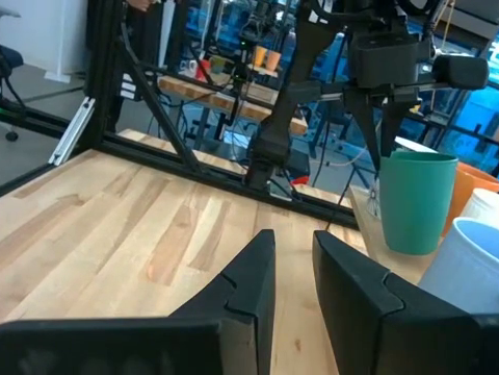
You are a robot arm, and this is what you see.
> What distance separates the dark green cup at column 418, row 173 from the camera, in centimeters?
Looks like 32.4 centimeters.
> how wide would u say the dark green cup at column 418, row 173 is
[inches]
The dark green cup at column 418, row 173: about 2.6 inches.
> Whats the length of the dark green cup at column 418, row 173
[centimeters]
Looks like 11.3 centimeters.
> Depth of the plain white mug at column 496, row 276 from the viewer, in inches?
Maybe 8.4 inches.
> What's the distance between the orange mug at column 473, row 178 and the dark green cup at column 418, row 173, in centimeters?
It comes to 17.5 centimeters.
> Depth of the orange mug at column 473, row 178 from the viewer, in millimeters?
Its depth is about 444 millimeters.
